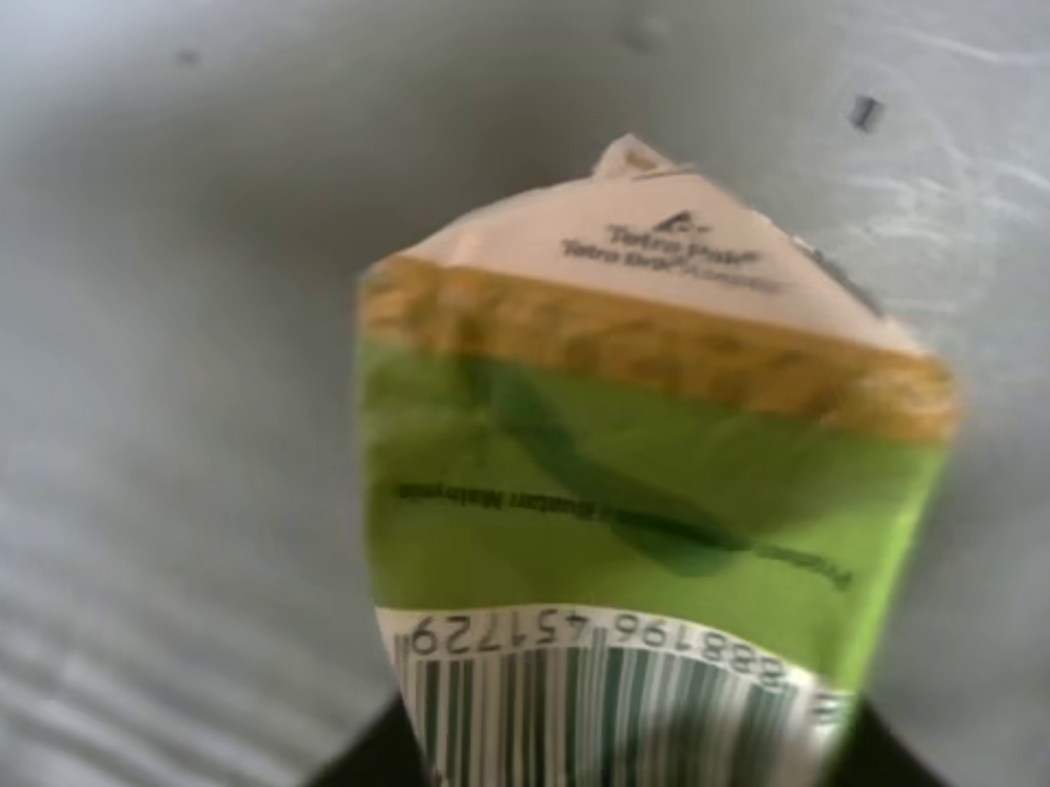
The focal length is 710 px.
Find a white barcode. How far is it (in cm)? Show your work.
Location: (563, 696)
Opposite edges: (403, 696), (849, 696)
Apparent size = 849 - 403 = 446 px
Physical size ≈ 4.0 cm
Depth = focal length * physical size / apparent size = 710 * 4.0 / 446 = 6.4 cm
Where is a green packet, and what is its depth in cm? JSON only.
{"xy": [657, 416], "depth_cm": 6.4}
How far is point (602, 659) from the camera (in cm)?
6.3
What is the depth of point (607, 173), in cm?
9.3
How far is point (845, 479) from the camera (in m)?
0.07
